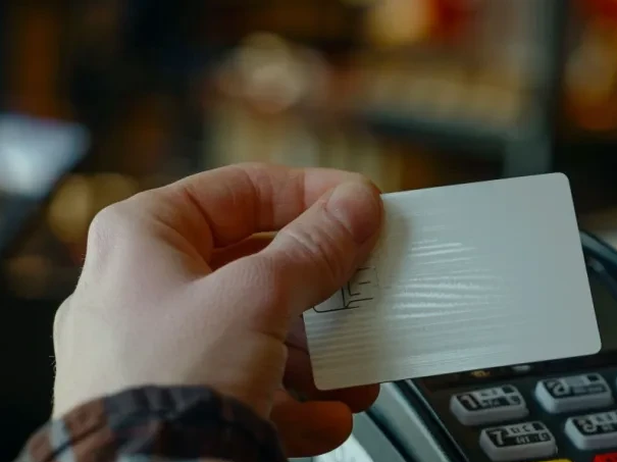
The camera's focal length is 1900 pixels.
The z-distance from the camera to the white credit card at pixel (461, 288) is 558 mm.
distance from pixel (147, 324) to the white credit card at pixel (461, 288) is roughly 107 mm
Of pixel (395, 444) and pixel (147, 324), nearest the camera position is pixel (147, 324).
Pixel (133, 354) sits 483 mm from the camera.
The depth of pixel (150, 448) is 453 mm.
